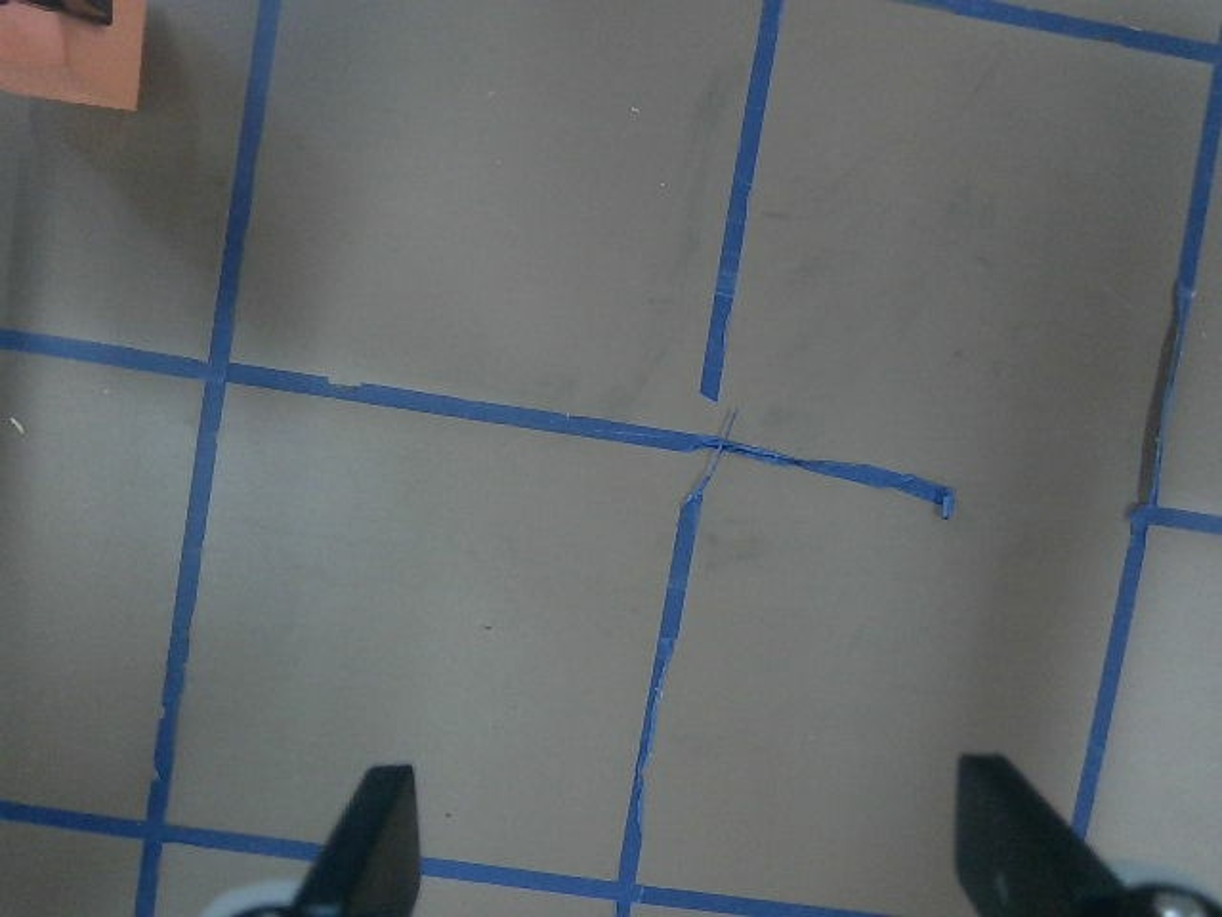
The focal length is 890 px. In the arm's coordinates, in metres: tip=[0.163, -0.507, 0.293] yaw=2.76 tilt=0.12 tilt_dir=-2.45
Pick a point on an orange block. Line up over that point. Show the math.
Orange block: at (65, 58)
Spot straight below the gripper: (610, 575)
Gap right in the picture ≈ -0.227 m
Gap up in the picture ≈ 0.231 m
Picture right, in the arm's axes = (cos(yaw), sin(yaw)) = (cos(2.76), sin(2.76)) = (-0.928, 0.372)
Picture up, in the arm's axes = (-sin(yaw), cos(yaw)) = (-0.372, -0.928)
Move = gap right · picture right + gap up · picture up = -0.227 · (-0.928, 0.372) + 0.231 · (-0.372, -0.928) = (0.125, -0.299) m
Goal = tip + move = (0.163, -0.507) + (0.125, -0.299) = (0.288, -0.806) m
Distance to move = √(0.125² + (-0.299)²) = 0.324 m
Lined up already (within 0.02 m)? 0.324 ≥ 0.02, so no
